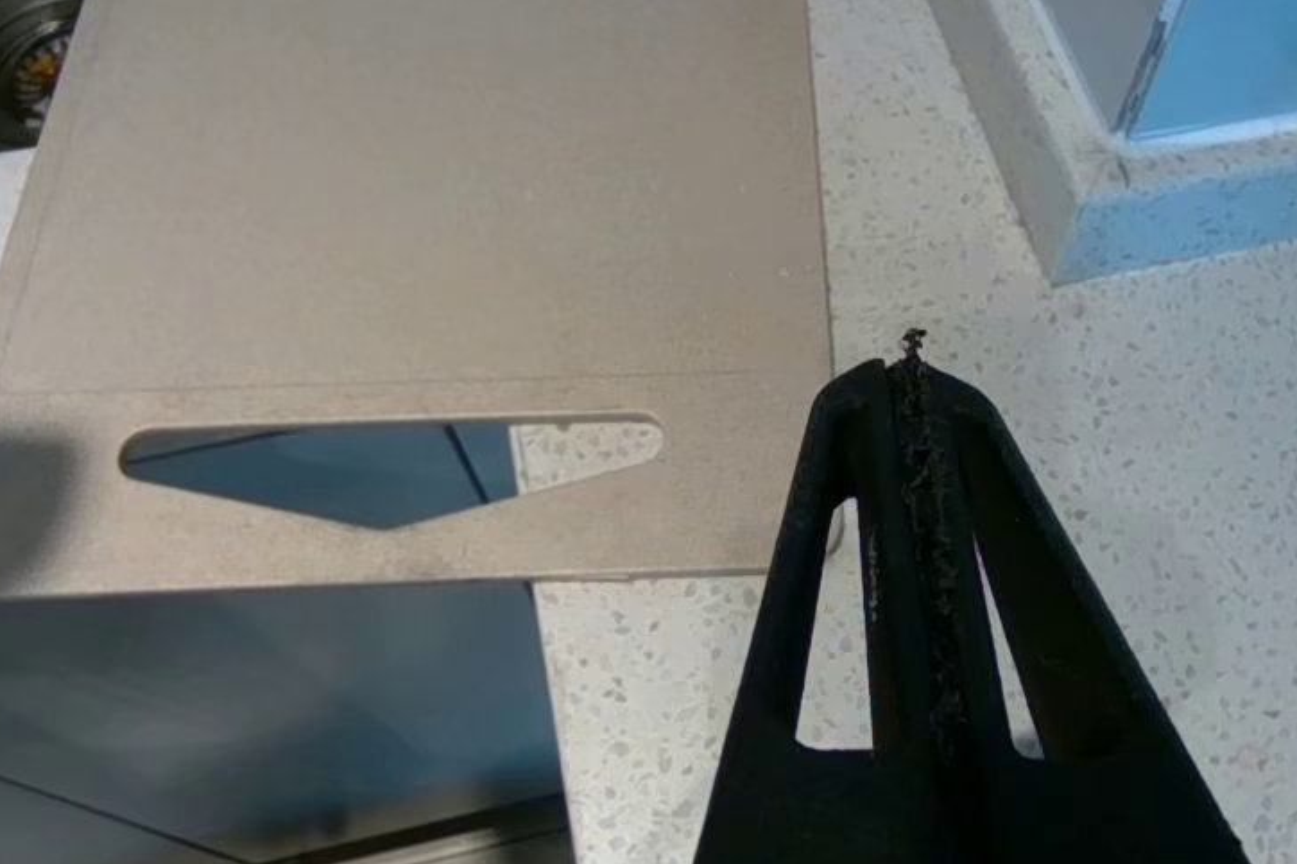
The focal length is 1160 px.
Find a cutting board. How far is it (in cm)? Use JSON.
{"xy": [409, 149], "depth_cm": 37.1}
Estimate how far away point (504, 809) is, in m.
1.126
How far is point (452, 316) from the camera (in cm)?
34.5
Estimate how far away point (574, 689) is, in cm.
29.9
